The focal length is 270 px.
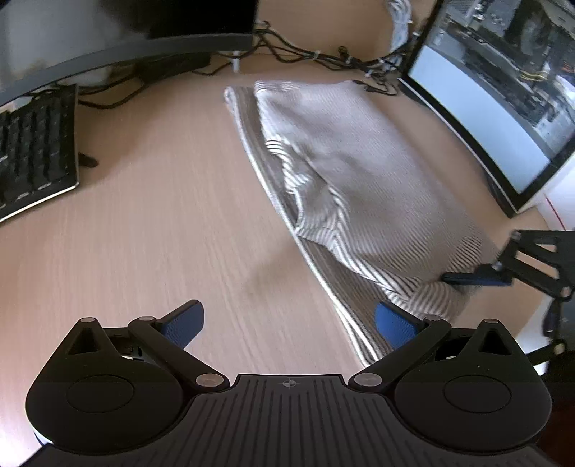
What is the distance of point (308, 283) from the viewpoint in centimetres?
19.4

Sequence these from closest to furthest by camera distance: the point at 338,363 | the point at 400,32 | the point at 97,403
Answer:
the point at 97,403, the point at 338,363, the point at 400,32

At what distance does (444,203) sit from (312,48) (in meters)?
0.351

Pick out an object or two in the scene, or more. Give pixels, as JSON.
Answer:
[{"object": "tilted monitor", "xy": [503, 107]}, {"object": "black keyboard", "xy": [32, 154]}]

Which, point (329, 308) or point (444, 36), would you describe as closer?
point (329, 308)

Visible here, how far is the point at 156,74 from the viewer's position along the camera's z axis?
0.936 feet

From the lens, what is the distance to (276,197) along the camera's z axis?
221 millimetres

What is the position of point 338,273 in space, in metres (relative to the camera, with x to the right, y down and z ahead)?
(0.039, 0.023, 0.196)

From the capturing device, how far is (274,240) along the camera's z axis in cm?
20.6

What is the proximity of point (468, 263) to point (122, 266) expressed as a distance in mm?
278

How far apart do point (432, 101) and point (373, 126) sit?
0.797 ft

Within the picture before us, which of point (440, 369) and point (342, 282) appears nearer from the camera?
point (440, 369)

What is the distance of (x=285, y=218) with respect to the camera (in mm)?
212

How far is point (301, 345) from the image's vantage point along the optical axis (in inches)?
6.68

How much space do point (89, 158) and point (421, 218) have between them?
0.310m

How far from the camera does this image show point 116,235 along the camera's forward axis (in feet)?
0.578

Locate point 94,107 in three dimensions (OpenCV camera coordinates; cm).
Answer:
(-23.2, -16.3, 24.0)

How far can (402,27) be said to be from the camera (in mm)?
360
